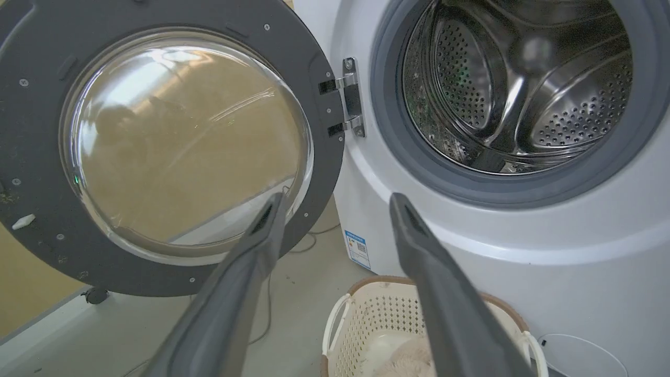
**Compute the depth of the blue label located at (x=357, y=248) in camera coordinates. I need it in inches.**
27 in

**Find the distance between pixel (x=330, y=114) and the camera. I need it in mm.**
439 mm

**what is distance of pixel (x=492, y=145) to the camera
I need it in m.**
0.69 m

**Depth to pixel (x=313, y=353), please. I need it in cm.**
56 cm

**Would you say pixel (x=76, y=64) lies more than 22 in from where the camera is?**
no

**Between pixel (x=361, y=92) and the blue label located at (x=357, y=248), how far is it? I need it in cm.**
40 cm

